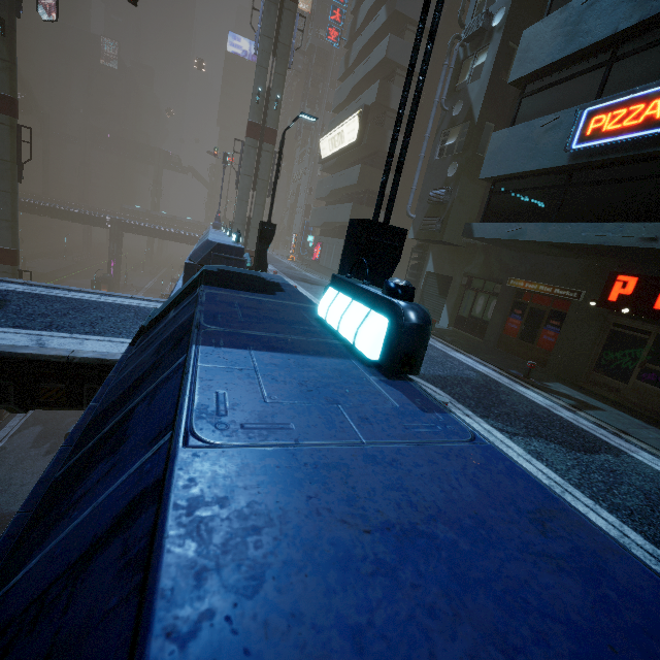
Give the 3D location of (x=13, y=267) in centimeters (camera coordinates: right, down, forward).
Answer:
(-2110, -417, 2203)

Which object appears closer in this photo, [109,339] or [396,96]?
[109,339]

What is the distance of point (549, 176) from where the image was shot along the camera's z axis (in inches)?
377

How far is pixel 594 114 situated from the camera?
8156 millimetres

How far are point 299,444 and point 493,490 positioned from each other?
24.9 inches

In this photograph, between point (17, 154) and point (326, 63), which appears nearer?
point (17, 154)

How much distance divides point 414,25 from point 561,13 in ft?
69.0

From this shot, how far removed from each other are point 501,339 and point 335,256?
18.1m

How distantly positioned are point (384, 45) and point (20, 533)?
3297 centimetres

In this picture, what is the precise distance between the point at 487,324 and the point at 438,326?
7.88 feet

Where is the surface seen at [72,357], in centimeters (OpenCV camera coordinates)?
(-427, 45, 548)

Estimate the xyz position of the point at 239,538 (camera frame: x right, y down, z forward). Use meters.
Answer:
(-0.19, 0.44, 0.69)

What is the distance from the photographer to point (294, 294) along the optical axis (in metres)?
3.96

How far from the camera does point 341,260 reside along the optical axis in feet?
14.6

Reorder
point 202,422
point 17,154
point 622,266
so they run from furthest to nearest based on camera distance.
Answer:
point 17,154 > point 622,266 > point 202,422

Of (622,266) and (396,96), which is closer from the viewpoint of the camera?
(622,266)

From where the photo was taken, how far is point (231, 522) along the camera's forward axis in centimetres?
73

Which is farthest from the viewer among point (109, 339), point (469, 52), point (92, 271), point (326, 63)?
point (92, 271)

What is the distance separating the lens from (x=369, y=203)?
92.3 feet

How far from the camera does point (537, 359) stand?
12.2 meters

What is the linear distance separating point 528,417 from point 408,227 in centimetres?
2484

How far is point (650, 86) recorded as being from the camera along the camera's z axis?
713 cm

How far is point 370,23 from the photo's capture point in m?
28.0
